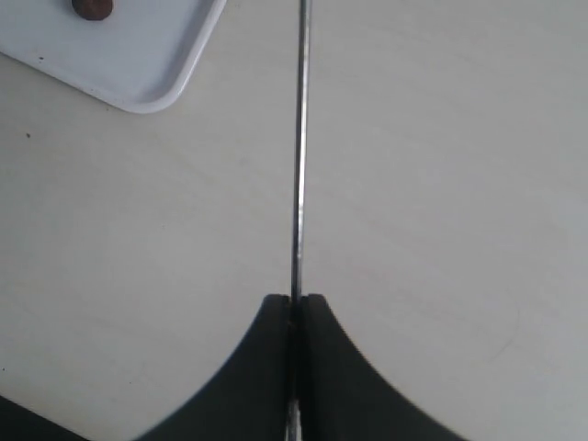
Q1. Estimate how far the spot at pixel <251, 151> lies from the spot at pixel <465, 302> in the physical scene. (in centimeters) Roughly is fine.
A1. 16

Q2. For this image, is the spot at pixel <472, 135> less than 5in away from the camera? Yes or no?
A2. No

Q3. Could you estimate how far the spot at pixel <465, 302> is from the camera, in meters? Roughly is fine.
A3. 0.28

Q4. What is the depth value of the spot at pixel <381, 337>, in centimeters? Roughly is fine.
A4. 28

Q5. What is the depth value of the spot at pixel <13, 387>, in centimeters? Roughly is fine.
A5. 30

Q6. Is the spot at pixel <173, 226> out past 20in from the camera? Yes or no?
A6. No

